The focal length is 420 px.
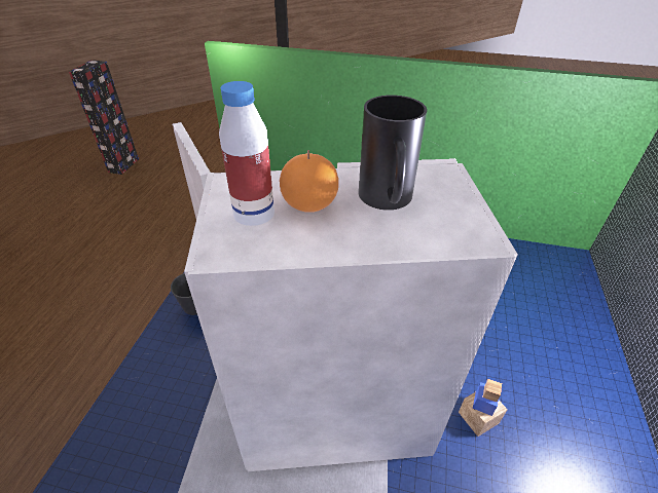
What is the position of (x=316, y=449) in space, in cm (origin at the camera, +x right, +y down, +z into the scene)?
(-2.2, 34.5, 72.1)

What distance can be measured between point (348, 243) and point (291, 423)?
0.34 m

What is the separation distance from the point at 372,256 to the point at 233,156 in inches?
6.85

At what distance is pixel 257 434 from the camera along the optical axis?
2.189 feet

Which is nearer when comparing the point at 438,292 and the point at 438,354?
the point at 438,292

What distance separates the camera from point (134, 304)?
1822 millimetres

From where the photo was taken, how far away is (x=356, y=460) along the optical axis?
0.77m

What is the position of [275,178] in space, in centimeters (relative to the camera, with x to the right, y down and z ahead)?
(-7.1, -8.9, 55.5)

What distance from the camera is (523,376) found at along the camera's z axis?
90.7cm

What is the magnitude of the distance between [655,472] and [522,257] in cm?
56.8

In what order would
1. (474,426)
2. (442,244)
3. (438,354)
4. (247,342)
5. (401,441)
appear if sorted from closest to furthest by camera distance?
(442,244)
(247,342)
(438,354)
(401,441)
(474,426)

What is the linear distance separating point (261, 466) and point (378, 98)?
2.114 feet

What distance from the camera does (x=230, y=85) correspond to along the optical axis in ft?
1.32

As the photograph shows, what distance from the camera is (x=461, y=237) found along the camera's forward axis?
469mm

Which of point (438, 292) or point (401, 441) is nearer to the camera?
point (438, 292)

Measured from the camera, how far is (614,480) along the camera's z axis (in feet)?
2.48

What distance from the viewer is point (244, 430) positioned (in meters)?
0.65

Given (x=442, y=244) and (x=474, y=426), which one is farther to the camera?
(x=474, y=426)

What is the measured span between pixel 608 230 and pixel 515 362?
1.560ft

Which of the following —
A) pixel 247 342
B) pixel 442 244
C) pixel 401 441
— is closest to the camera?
pixel 442 244

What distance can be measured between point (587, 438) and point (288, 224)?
2.434ft

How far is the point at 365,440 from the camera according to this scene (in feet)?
2.34

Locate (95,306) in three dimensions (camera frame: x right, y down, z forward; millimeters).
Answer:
(-998, 257, 1812)
